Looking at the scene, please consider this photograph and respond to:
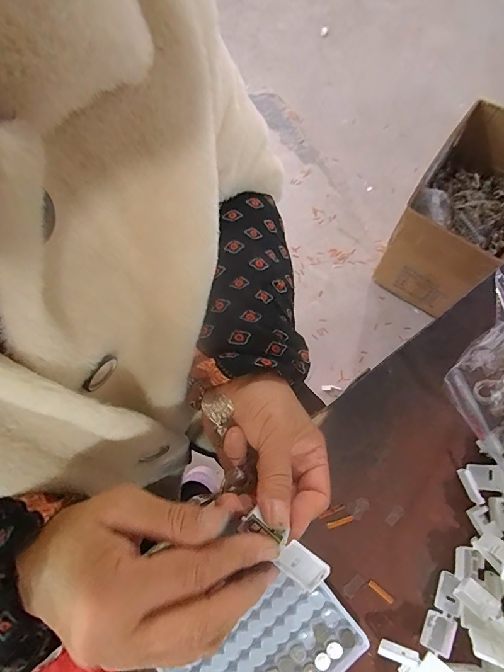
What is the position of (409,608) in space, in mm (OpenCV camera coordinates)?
(121, 209, 259)

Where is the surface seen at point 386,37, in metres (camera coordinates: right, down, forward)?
(0.494, -1.061, 1.480)

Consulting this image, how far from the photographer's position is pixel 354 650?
0.816 ft

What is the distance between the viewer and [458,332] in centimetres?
33.2

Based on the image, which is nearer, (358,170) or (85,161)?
(85,161)

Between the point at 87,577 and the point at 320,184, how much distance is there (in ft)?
4.320

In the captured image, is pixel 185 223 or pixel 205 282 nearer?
pixel 185 223

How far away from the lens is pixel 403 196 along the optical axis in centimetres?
124.9

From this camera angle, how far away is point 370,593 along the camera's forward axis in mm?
267

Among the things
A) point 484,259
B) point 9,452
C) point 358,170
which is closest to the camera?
point 9,452

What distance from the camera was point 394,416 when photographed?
0.312 meters

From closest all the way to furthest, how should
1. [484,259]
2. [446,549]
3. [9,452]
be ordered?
[9,452]
[446,549]
[484,259]

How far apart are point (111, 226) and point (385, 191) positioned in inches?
48.98

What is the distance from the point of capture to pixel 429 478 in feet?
0.958

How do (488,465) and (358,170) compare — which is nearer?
(488,465)

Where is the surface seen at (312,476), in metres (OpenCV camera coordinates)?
(0.041, 0.095, 0.243)

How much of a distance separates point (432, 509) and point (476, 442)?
0.223 ft

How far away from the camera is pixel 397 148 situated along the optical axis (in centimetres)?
134.5

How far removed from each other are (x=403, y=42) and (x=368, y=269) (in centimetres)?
90.2

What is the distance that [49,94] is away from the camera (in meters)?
0.140

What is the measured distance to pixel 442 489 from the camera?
0.289 m

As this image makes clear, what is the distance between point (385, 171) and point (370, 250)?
1.089ft

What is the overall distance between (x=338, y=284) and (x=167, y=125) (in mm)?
1029
